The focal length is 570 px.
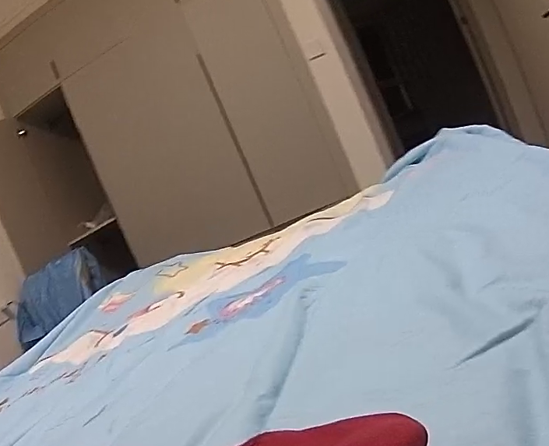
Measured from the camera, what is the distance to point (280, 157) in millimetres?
2918

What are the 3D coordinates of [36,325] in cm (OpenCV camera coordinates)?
(-122.1, 46.1, 274.6)

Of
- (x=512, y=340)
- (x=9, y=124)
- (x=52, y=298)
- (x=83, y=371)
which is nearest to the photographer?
(x=512, y=340)

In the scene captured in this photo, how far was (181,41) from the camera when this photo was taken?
116.11 inches

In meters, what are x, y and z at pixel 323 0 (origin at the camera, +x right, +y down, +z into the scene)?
(0.208, -1.132, 2.767)

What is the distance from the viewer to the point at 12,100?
3276mm

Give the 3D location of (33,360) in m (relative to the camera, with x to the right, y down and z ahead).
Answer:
(-0.646, 0.330, 1.414)

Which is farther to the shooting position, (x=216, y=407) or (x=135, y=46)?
(x=135, y=46)

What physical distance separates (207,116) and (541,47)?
64.53 inches

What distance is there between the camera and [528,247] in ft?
1.599

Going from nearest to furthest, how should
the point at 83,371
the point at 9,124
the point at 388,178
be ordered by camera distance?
1. the point at 83,371
2. the point at 388,178
3. the point at 9,124

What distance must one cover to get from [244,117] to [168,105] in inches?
16.64

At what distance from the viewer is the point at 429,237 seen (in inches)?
26.22

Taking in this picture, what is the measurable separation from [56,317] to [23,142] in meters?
1.257

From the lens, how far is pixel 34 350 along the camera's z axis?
145.9 cm

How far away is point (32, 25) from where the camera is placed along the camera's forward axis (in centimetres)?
317.4

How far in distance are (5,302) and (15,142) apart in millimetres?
1047

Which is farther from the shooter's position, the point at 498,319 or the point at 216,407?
the point at 216,407

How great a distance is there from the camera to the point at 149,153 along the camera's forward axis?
10.078 feet

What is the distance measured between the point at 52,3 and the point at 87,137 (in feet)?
2.898

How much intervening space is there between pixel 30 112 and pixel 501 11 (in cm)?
267.9

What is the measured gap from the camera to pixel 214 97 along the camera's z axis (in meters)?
2.948
